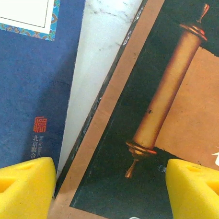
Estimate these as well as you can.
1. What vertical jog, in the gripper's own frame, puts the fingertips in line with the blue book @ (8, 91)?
Approximately 3.8 cm up.
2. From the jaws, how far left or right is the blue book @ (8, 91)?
About 4.7 cm to the left, I think.
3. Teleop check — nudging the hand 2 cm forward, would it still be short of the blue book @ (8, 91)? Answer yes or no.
no
